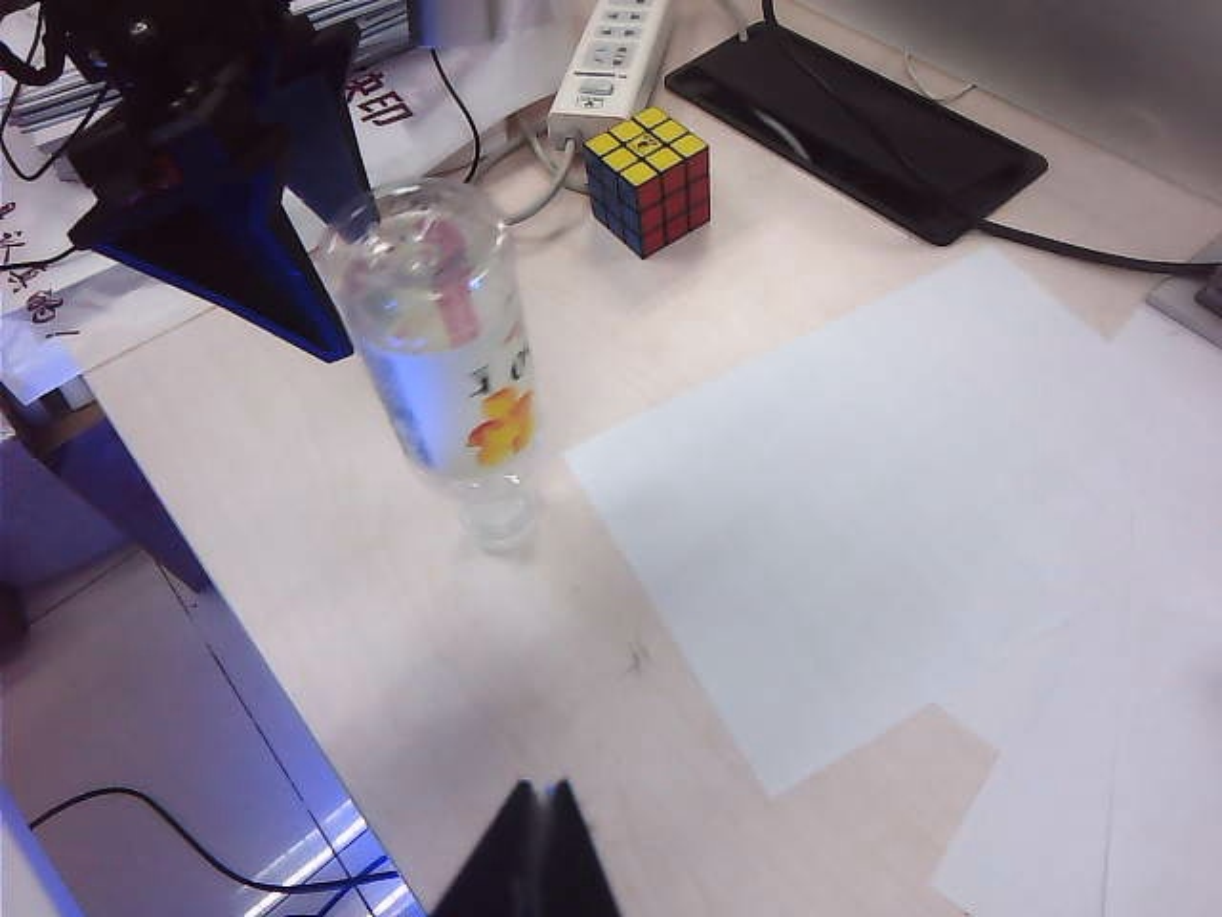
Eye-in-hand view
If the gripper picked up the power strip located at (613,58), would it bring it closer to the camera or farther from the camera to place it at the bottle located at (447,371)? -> Closer
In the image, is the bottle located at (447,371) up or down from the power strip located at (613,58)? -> Down
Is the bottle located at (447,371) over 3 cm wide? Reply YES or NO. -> YES
